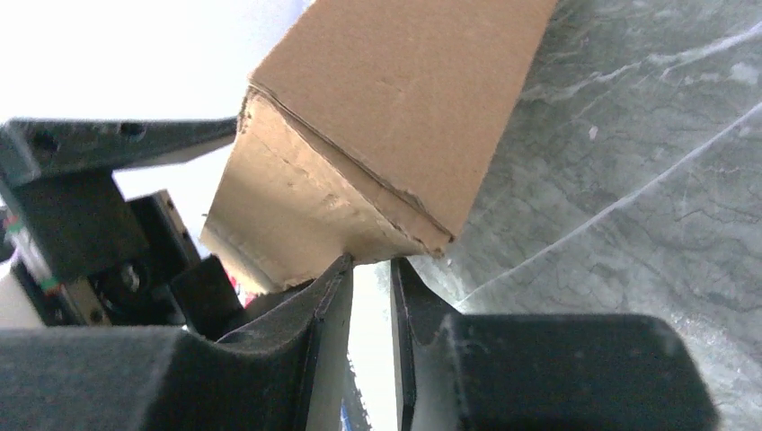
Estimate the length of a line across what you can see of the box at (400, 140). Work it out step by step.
Real size ≈ 6.9 cm
Opposite edges: (250, 80), (483, 174)
Size in pixels = √((483 − 250)² + (174 − 80)²) = 251 px
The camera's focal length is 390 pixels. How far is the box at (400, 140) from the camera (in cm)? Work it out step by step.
Distance = focal length × real size ÷ size in pixels = 390 × 6.9 ÷ 251 = 10.7 cm
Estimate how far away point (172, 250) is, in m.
0.22
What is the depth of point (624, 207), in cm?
16.0
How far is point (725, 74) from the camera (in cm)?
13.0
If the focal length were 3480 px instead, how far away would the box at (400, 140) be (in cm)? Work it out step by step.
Distance = focal length × real size ÷ size in pixels = 3480 × 6.9 ÷ 251 = 95.7 cm
